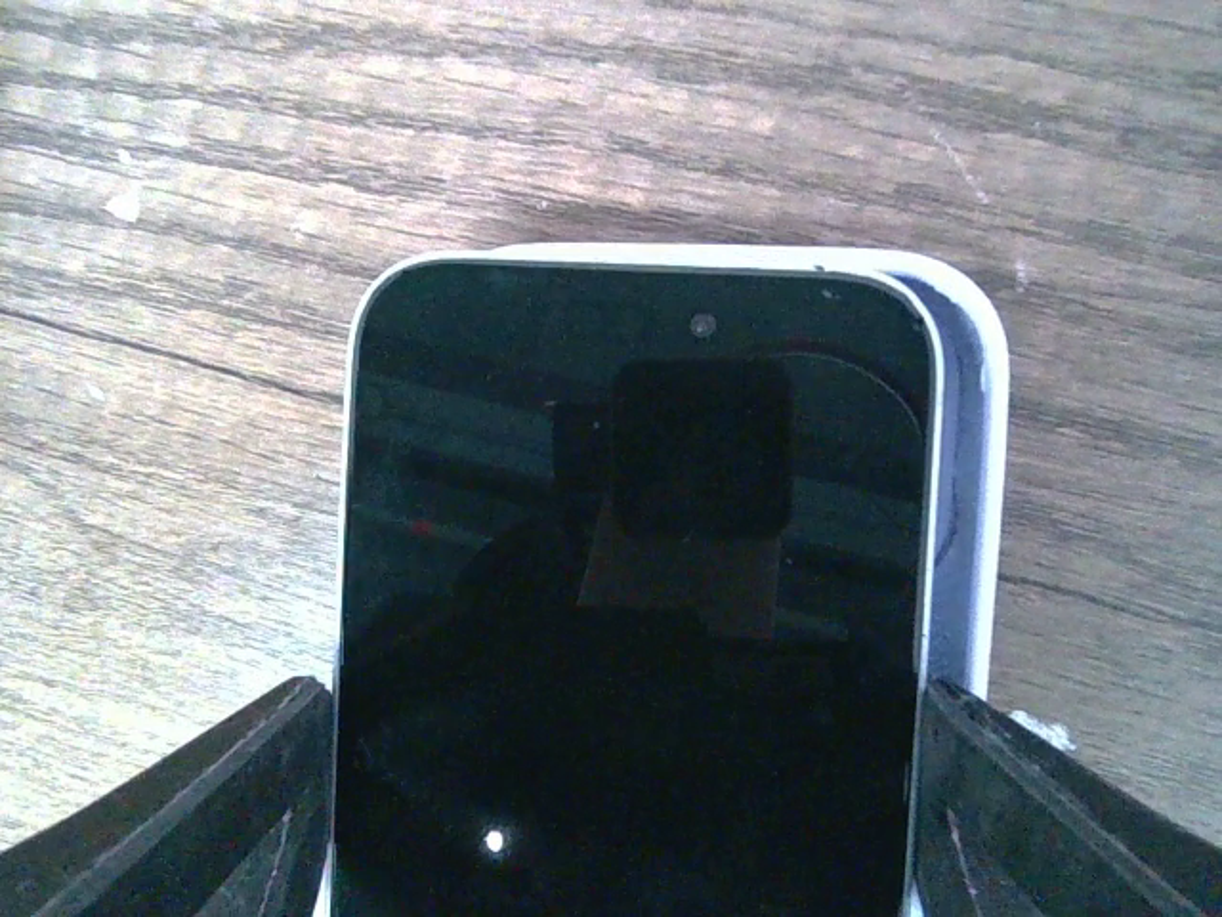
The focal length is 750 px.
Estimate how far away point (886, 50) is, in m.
0.101
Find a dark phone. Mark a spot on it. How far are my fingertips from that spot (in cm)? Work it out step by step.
Where the fingertips would meet: at (619, 727), depth ≈ 9.5 cm
Dark phone: at (558, 749), depth ≈ 8.9 cm
Ahead = object depth - fingertip depth = 8.9 - 9.5 = -0.6 cm
Right of the fingertips ≈ -0.7 cm
Down from the fingertips ≈ 0.0 cm
Total distance = √(ahead² + right² + down²) = √((-0.6)² + (-0.7)² + 0.0²) = 0.9 cm
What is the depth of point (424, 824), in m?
0.089
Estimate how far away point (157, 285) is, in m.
0.118
